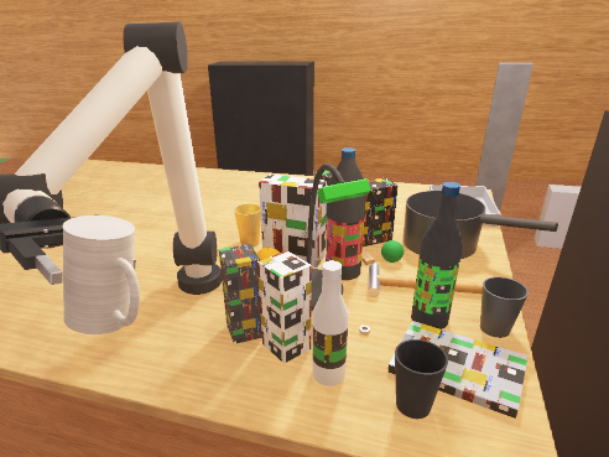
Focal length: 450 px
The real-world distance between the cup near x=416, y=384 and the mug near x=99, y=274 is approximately 48.7 centimeters.
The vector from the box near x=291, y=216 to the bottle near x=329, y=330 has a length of 43.6 centimeters.
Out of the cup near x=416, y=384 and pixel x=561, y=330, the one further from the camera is pixel x=561, y=330.
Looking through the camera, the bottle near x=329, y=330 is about 74.0 centimeters away.
